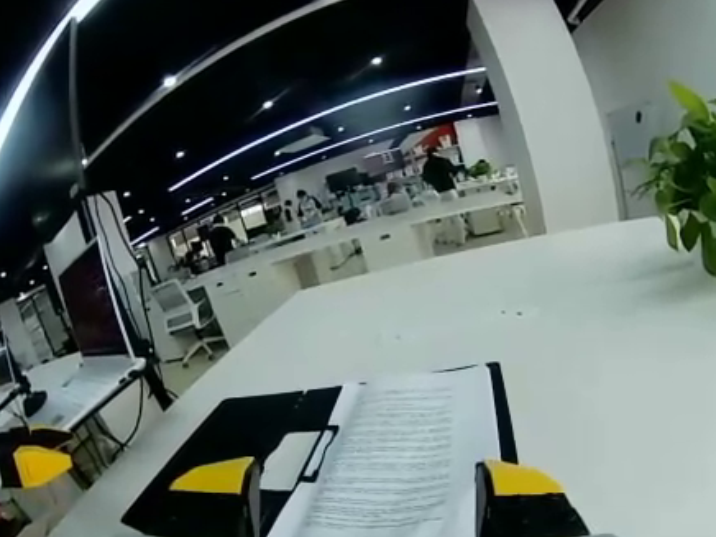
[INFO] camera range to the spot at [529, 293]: 0.6 m
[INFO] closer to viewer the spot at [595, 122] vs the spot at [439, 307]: The spot at [439, 307]
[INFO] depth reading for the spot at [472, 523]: 0.2 m
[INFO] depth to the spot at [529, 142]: 2.4 m
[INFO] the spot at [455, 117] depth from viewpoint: 6.0 m
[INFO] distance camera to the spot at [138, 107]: 2.7 m
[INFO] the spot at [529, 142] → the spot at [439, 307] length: 2.3 m
